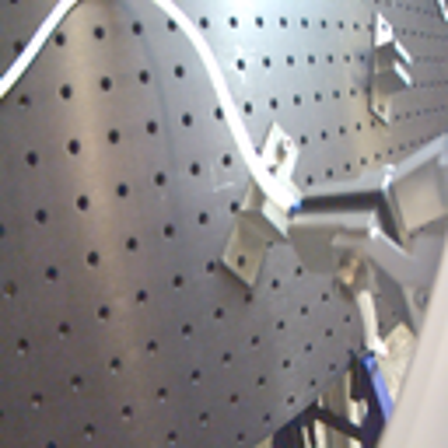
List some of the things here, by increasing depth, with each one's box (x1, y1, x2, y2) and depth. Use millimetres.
- metal bracket: [220, 122, 298, 287], 242 mm
- metal bracket: [371, 14, 413, 126], 316 mm

